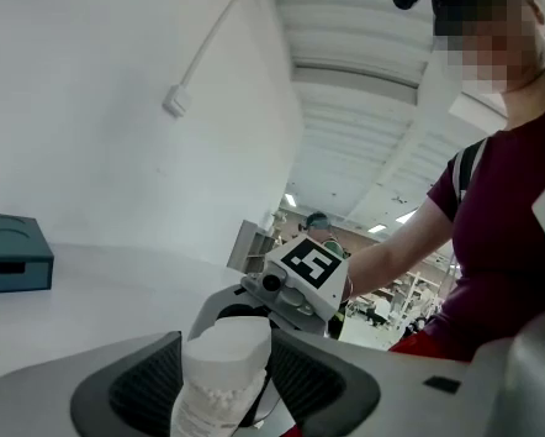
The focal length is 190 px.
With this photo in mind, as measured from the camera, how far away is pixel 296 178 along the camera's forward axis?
14.687 feet

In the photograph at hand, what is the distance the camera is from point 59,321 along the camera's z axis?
0.441ft

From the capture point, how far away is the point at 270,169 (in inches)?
71.32

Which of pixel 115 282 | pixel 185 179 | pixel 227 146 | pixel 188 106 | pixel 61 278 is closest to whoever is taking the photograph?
pixel 61 278

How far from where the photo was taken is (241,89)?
3.189ft

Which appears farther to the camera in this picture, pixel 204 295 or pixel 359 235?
pixel 359 235

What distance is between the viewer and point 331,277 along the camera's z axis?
19.3cm

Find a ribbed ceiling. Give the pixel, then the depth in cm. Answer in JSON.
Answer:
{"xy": [376, 112], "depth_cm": 180.7}

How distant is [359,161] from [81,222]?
3.30m

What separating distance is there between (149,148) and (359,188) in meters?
3.83

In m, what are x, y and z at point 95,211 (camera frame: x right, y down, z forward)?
(-0.527, -0.038, 0.409)

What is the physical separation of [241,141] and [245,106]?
0.21m

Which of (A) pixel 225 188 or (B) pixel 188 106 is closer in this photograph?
(B) pixel 188 106

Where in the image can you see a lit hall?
(396,295)

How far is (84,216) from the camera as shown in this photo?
14.77 inches

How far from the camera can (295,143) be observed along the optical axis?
2.41 metres

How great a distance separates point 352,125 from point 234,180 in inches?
71.77

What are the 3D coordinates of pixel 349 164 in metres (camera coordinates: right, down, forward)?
(1.294, -0.896, 3.125)

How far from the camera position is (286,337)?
0.08m
